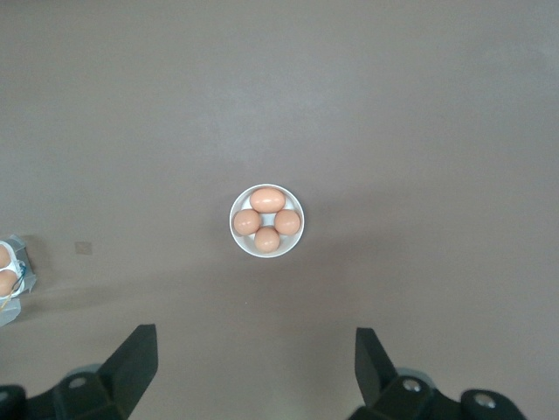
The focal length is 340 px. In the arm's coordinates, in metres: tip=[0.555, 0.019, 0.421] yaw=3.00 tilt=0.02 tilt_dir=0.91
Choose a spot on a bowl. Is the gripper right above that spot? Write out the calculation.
Bowl: at (266, 221)
Going straight down, the gripper lands at: (275, 216)
Error right in the picture ≈ -0.015 m
Error up in the picture ≈ -0.012 m
Picture right, in the arm's axes = (cos(yaw), sin(yaw)) = (cos(3.00), sin(3.00)) = (-0.990, 0.141)
Picture up, in the arm's axes = (-sin(yaw), cos(yaw)) = (-0.141, -0.990)
Move = error right × picture right + error up × picture up = -0.015 × (-0.990, 0.141) + (-0.012) × (-0.141, -0.990) = (0.017, 0.010) m
Goal = tip + move = (0.555, 0.019) + (0.017, 0.010) = (0.572, 0.029) m
Length of the move = √(0.017² + 0.010²) = 0.01972 m
Lined up (within 0.02 m)? 0.01972 < 0.02, so yes
